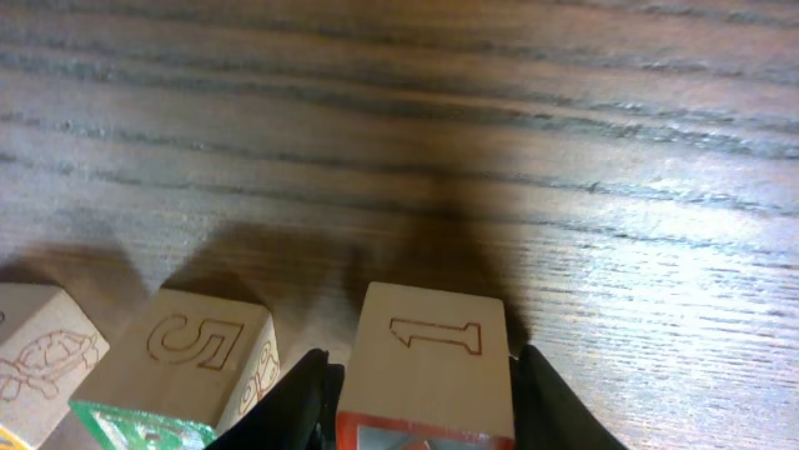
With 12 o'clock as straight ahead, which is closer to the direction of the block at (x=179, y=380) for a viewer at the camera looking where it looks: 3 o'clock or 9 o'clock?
9 o'clock.
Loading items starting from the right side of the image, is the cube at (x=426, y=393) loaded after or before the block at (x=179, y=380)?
Before.
